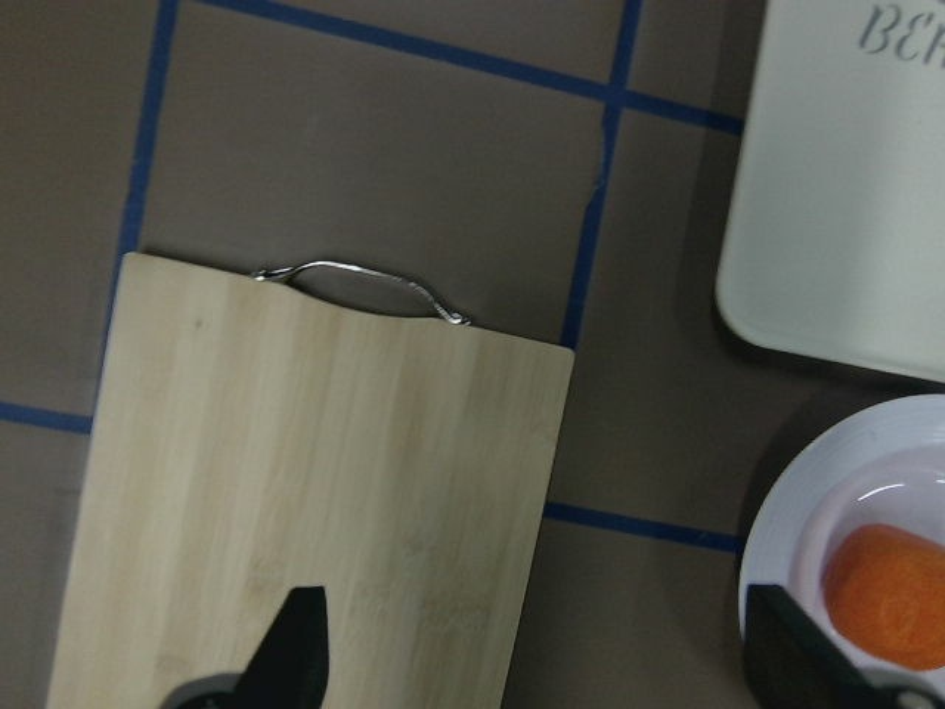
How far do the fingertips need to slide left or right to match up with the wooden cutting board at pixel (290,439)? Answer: Best guess: 4.5 in left.
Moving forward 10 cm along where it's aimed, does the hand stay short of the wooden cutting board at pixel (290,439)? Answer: yes
